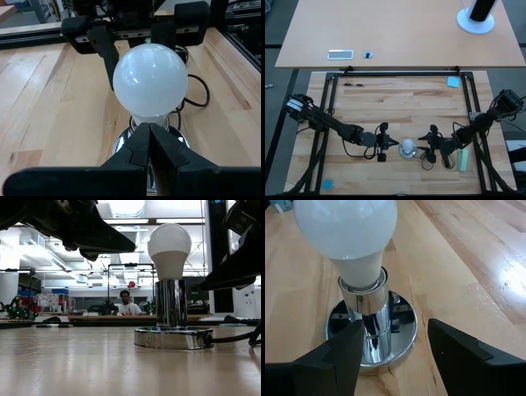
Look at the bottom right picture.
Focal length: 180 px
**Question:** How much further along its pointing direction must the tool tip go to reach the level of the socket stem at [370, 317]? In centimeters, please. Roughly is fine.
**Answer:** ~4 cm

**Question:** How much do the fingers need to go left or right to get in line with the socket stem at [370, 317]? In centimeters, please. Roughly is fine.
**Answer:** left 2 cm

